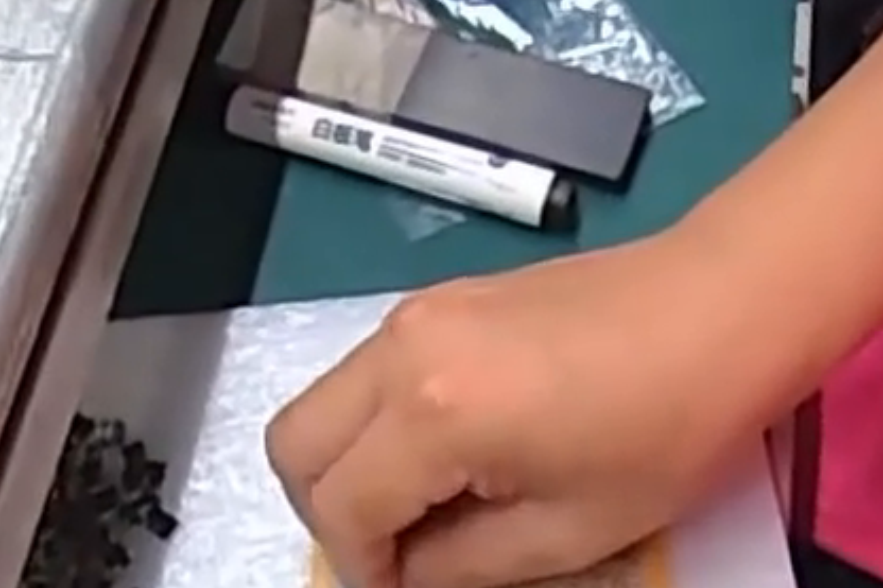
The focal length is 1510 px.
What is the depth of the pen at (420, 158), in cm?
43.1
